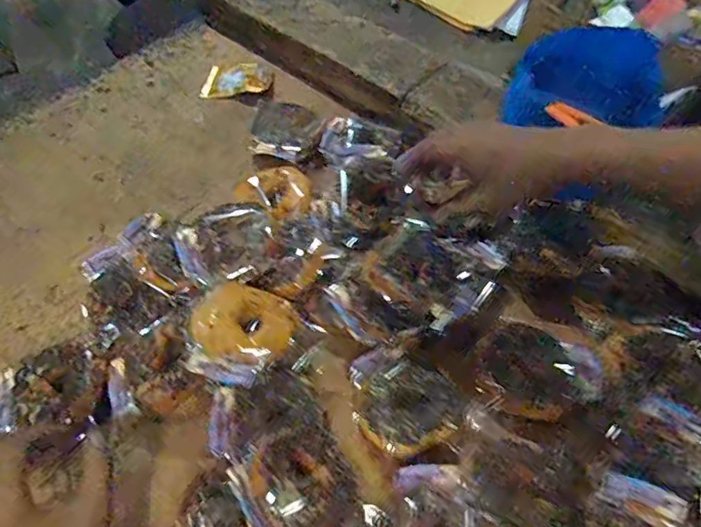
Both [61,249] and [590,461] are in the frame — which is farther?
[61,249]

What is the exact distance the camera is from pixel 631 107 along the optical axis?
0.581 m

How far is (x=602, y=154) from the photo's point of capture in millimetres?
572

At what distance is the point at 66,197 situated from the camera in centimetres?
64.6

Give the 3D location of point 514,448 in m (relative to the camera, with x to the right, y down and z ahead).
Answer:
(0.140, 0.159, 0.456)

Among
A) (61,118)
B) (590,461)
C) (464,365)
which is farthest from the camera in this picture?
(61,118)

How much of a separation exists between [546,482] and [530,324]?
0.501 ft

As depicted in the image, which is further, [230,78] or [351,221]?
[230,78]

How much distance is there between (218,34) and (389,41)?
282 mm

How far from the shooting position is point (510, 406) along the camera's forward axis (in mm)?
482

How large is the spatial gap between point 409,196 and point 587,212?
0.192 metres

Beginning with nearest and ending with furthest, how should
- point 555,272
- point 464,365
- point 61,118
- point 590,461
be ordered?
point 590,461 < point 464,365 < point 555,272 < point 61,118

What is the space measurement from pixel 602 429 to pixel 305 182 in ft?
1.309

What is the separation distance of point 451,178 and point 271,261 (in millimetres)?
219

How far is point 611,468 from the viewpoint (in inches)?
17.21

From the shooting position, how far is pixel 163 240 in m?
0.548

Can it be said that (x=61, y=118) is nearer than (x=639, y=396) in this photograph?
No

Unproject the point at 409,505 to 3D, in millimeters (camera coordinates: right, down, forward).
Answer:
(46, 190, 417)

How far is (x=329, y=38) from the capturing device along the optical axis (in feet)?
2.466

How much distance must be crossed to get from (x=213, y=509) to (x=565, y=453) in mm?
292

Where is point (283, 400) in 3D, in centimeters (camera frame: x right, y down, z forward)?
(-5.7, 11.7, 45.5)

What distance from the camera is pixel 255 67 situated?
0.789 meters

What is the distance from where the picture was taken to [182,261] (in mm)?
531
